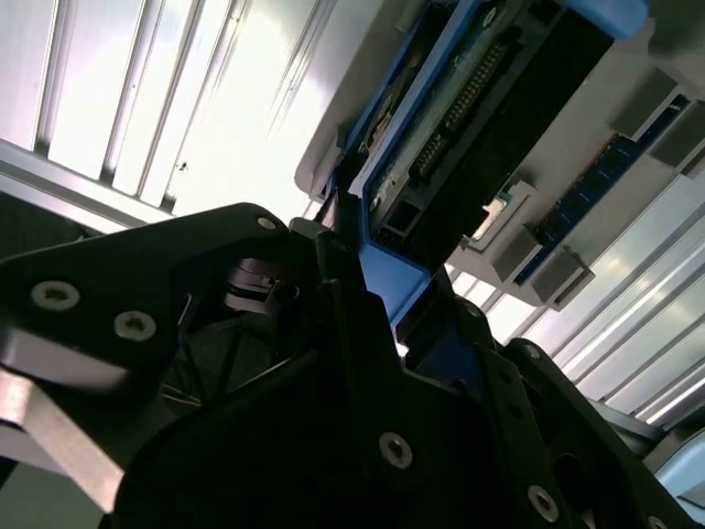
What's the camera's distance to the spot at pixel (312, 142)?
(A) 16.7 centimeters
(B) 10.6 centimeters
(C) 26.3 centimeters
C
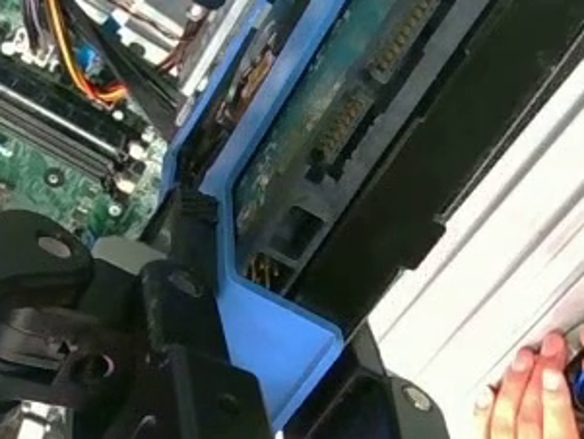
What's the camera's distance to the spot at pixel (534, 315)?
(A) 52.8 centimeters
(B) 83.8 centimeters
A
